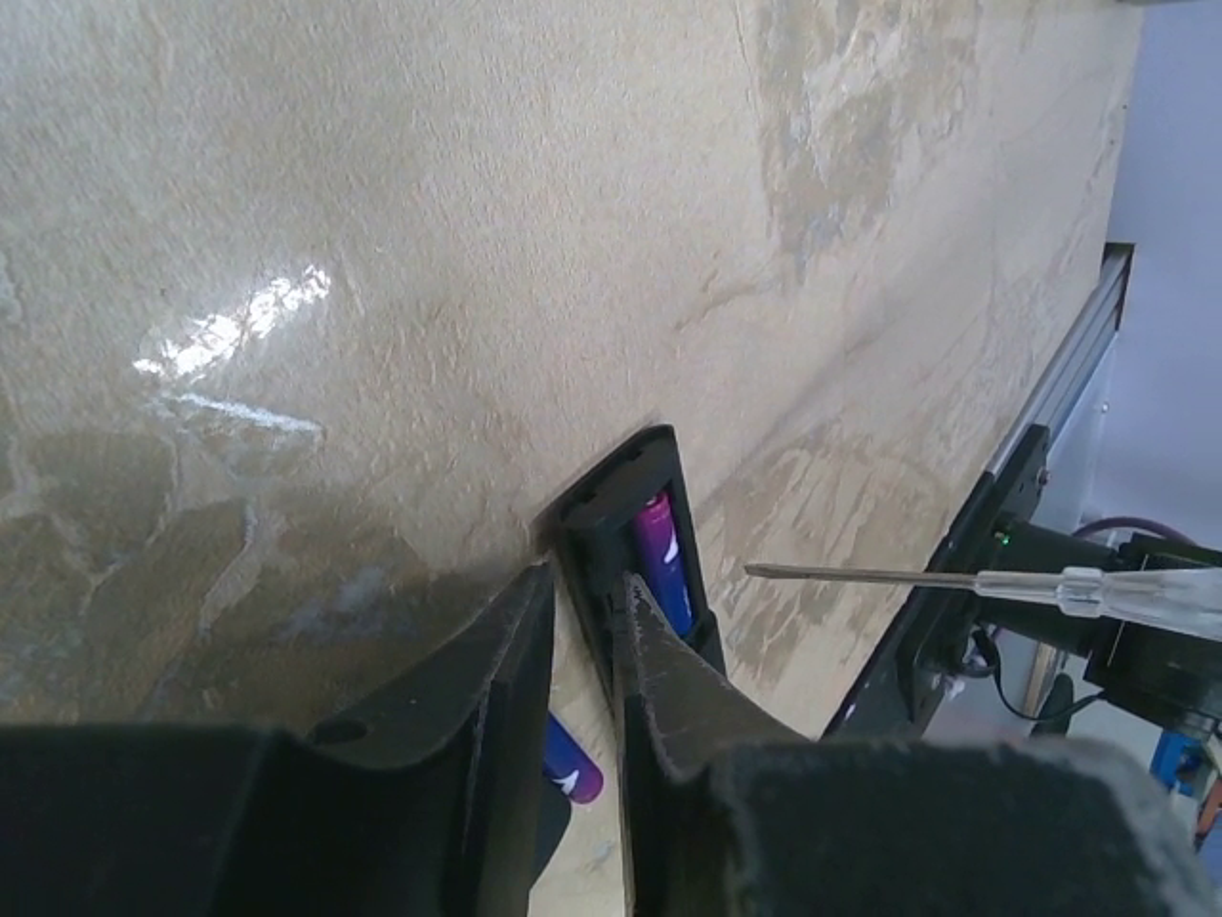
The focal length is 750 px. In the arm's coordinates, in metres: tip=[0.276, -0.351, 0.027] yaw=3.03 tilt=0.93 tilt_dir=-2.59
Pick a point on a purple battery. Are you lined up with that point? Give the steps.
Purple battery: at (655, 524)
Spot straight below the gripper: (530, 563)
Gap right in the picture ≈ 0.026 m
Gap up in the picture ≈ 0.005 m
Picture right, in the arm's axes = (cos(yaw), sin(yaw)) = (cos(3.03), sin(3.03)) = (-0.994, 0.111)
Picture up, in the arm's axes = (-sin(yaw), cos(yaw)) = (-0.111, -0.994)
Move = gap right * picture right + gap up * picture up = 0.026 * (-0.994, 0.111) + 0.005 * (-0.111, -0.994) = (-0.026, -0.002) m
Goal = tip + move = (0.276, -0.351) + (-0.026, -0.002) = (0.250, -0.353) m
Length of the move = sqrt((-0.026)^2 + (-0.002)^2) = 0.026 m
Lined up (within 0.02 m)? 0.026 >= 0.02, so no
